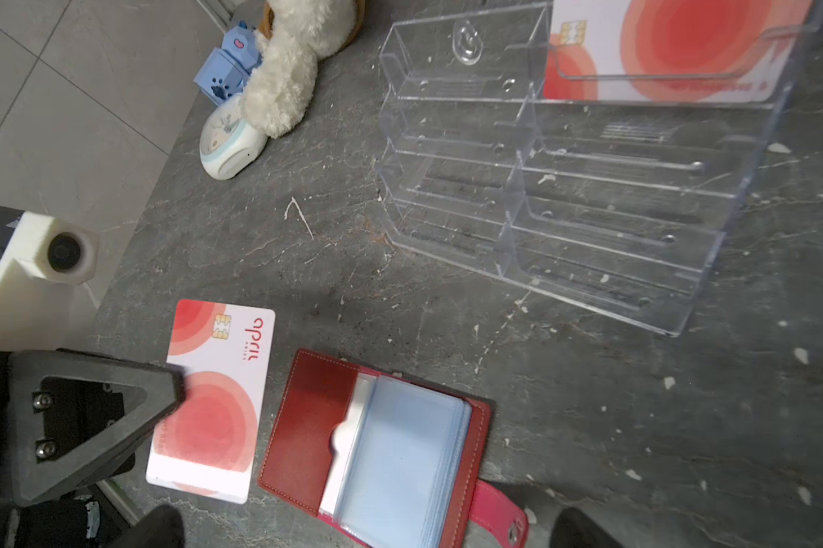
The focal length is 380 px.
**If only the left half of the picture were kept, would the white credit card at pixel (221, 337) be cropped out?**
No.

**Compared with the left side of the image, does the right side show less or more of the white credit card at pixel (221, 337)?**
Less.

